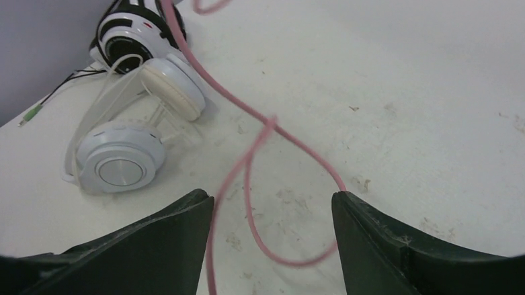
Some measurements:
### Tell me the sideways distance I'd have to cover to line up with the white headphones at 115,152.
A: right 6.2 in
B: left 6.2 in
B

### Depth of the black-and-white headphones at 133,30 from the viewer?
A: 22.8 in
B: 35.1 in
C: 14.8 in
C

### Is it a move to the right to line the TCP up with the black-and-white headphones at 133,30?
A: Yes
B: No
B

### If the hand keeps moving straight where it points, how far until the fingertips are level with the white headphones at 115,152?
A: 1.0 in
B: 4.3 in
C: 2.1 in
B

